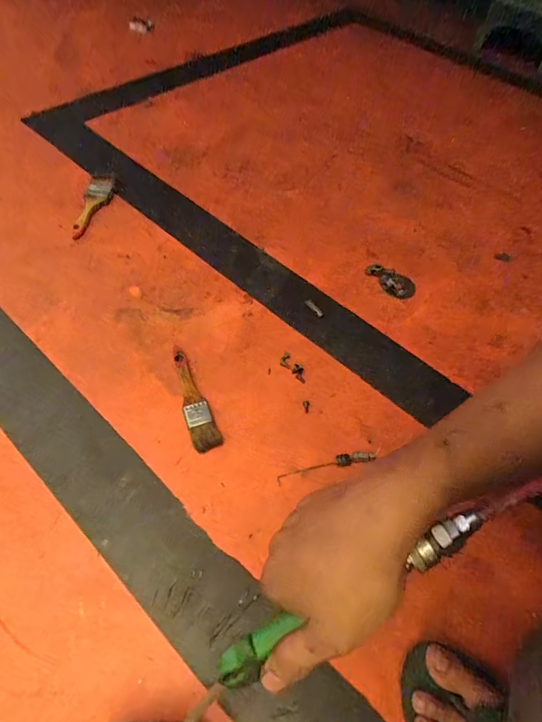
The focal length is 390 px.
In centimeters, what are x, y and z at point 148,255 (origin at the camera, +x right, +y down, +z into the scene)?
(-22.6, -19.4, 71.6)

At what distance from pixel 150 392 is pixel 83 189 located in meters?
0.502

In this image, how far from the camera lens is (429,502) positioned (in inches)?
8.36

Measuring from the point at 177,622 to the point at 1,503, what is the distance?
251 millimetres

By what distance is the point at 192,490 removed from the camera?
1.598ft

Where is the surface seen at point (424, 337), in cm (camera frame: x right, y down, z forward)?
(25.6, -3.9, 64.8)

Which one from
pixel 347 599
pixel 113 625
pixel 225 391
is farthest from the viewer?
pixel 225 391

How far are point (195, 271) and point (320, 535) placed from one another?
551 millimetres

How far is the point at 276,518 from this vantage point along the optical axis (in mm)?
474

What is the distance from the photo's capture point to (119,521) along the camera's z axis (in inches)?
18.20

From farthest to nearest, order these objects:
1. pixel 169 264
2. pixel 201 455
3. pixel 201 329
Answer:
pixel 169 264 > pixel 201 329 > pixel 201 455

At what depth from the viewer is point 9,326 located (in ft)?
2.018

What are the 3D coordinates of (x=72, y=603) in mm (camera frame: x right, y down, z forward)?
(-212, 260, 417)

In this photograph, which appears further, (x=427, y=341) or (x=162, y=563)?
(x=427, y=341)

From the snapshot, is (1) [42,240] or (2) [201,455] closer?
(2) [201,455]

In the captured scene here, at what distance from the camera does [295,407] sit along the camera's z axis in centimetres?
55.9

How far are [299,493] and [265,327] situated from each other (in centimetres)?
27.2

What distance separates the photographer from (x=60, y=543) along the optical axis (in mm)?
446

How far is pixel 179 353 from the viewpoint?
58.8cm

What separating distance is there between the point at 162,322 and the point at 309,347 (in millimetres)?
242

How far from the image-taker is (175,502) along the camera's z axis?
479 mm

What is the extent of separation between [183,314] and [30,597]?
419 mm

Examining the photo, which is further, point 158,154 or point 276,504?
point 158,154
